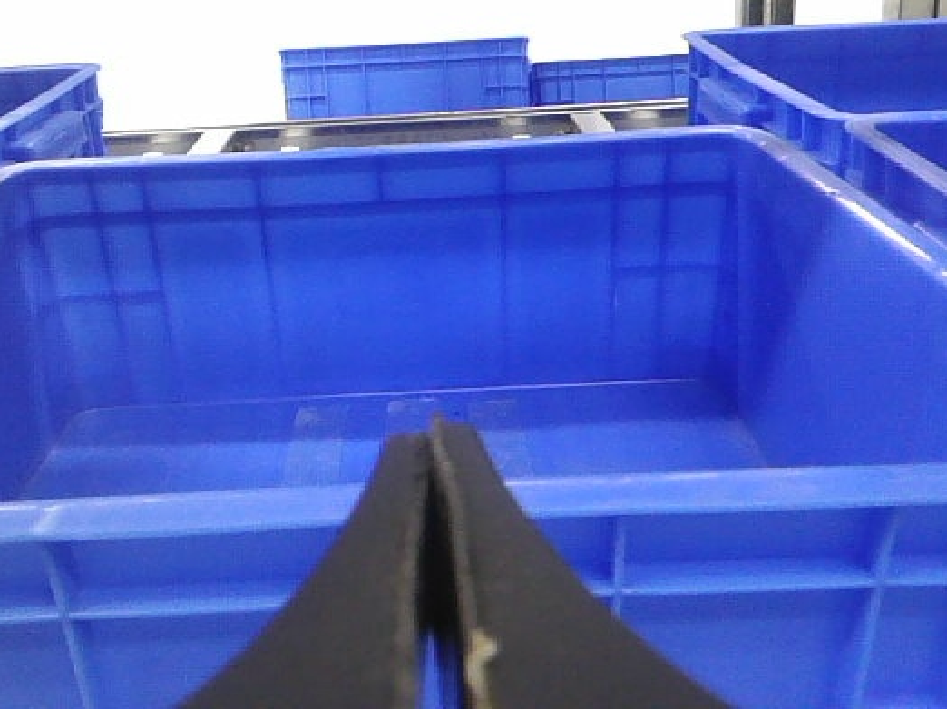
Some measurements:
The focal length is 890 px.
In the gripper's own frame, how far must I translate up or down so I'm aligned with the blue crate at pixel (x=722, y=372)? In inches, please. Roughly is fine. 7 in down.
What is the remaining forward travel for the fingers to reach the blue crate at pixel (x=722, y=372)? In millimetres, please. 365 mm.
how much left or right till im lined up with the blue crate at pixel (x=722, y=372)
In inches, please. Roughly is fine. 7 in to the right.
